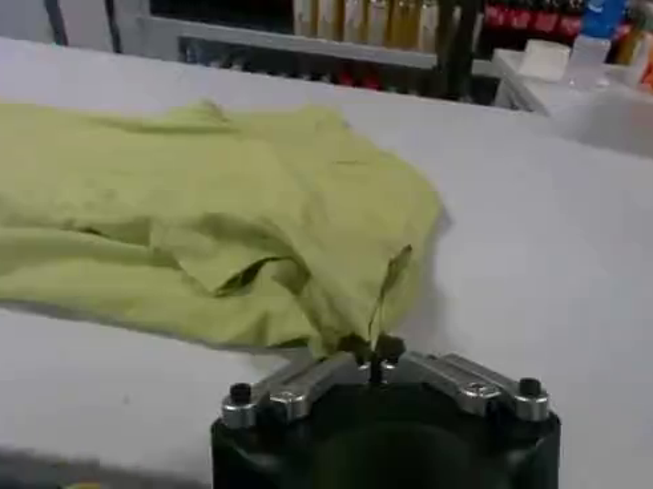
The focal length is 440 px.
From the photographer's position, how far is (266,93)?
52.8 centimetres

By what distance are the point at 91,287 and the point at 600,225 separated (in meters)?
0.364

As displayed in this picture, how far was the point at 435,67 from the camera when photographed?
4.205 ft

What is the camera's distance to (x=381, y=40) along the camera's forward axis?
1281 millimetres

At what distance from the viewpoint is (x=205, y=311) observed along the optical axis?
235 mm

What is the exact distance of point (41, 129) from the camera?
0.392 meters

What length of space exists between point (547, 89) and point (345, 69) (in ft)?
2.653

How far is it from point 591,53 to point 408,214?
72.7cm

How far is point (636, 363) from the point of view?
0.737ft

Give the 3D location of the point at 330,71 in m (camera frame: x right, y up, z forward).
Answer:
(0.015, 0.541, 1.387)

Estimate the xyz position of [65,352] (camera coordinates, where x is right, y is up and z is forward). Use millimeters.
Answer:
(-120, -50, 211)

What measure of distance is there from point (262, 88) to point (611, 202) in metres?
0.402

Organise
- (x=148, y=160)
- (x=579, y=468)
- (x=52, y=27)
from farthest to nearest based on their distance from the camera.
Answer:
(x=52, y=27), (x=148, y=160), (x=579, y=468)

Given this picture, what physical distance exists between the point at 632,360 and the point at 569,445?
0.254ft

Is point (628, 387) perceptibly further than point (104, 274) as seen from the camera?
No

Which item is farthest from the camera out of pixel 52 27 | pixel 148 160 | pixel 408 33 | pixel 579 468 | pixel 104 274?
pixel 52 27

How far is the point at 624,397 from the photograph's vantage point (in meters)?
0.205

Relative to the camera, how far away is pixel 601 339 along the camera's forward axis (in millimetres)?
237

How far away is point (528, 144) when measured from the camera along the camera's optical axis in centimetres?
47.5

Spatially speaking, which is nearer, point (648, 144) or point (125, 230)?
point (125, 230)

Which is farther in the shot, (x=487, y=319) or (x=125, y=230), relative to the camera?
(x=125, y=230)

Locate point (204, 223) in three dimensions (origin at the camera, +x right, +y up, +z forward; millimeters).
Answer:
(-76, 13, 281)

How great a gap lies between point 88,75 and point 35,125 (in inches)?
6.30
